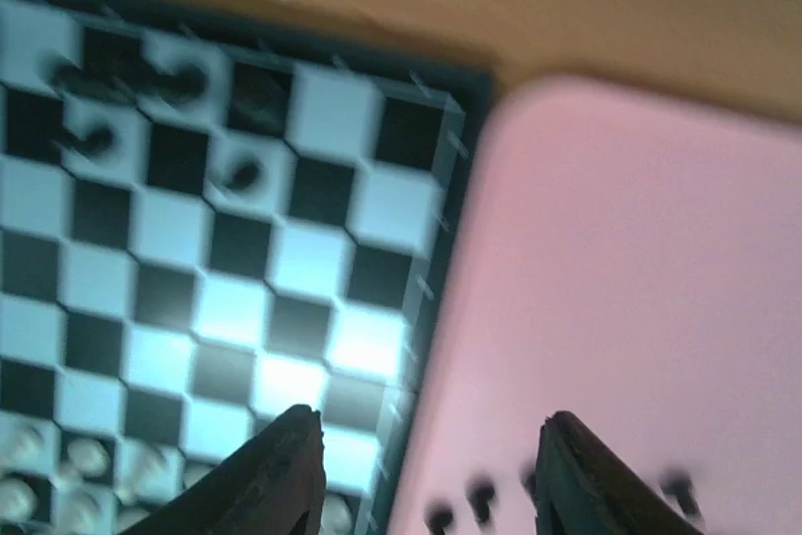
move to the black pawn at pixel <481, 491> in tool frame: right 2.3 cm / down 15.9 cm / forward 12.1 cm
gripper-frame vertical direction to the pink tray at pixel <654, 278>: down
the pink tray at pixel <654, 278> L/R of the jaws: right
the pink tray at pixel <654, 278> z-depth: 24.1 cm
